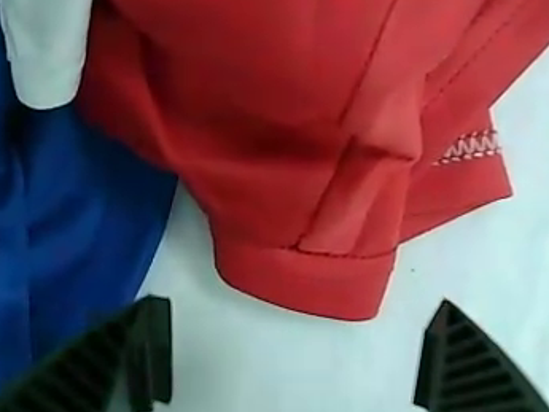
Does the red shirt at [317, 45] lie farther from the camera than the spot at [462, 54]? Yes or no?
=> No.
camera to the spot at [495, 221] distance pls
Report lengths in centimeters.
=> Approximately 19.0 centimeters.
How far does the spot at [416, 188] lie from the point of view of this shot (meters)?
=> Approximately 0.182 meters.
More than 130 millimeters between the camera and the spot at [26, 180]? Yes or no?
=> Yes.
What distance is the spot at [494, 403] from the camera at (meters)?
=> Approximately 0.104 meters.
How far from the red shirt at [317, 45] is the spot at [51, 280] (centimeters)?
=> Approximately 12.4 centimeters.
